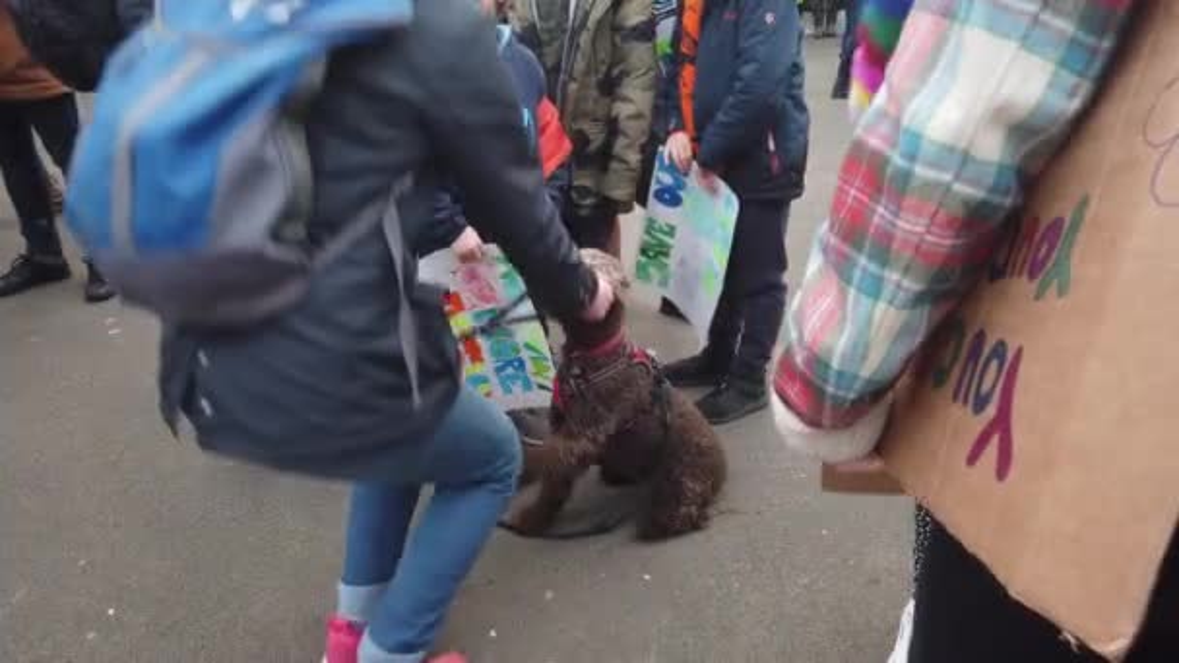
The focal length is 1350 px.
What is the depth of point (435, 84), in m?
1.710
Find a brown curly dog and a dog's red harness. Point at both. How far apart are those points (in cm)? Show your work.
Brown curly dog: at (623, 429), depth: about 258.8 cm
Dog's red harness: at (613, 367), depth: about 248.8 cm
Difference in the image plane: about 12.3 cm
Depth difference = 258.8 - 248.8 = 10.0 cm
Distance = sqrt(difference in the image plane^2 + depth difference^2) = sqrt(12.3^2 + 10.0^2) = 15.9 cm
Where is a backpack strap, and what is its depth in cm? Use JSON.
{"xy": [402, 291], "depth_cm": 181.8}
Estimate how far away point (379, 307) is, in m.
1.798
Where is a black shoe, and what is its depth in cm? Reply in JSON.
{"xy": [733, 402], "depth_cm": 318.2}
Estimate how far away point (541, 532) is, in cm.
272.9
